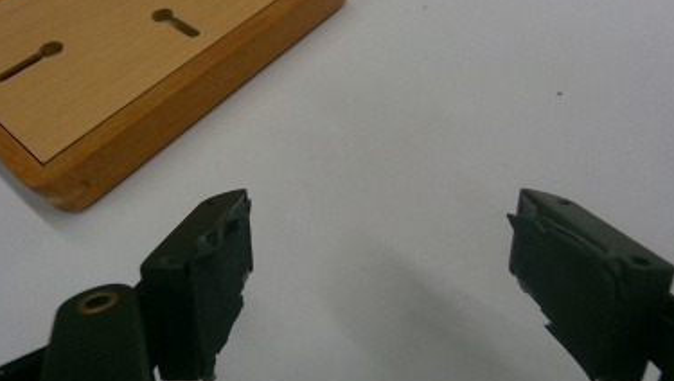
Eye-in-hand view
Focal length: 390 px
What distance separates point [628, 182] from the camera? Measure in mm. 151 mm
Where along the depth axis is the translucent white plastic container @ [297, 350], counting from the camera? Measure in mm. not found
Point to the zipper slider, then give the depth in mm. zipper slider not found
